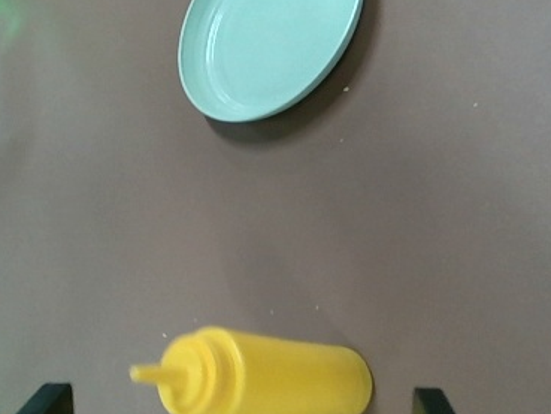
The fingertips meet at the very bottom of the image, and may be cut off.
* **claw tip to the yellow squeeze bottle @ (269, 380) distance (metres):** 0.120
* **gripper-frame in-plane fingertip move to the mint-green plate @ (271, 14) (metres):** right: 0.001, up: 0.174
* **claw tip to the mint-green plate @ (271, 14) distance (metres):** 0.416
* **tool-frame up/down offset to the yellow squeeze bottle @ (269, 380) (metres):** down: 0.046
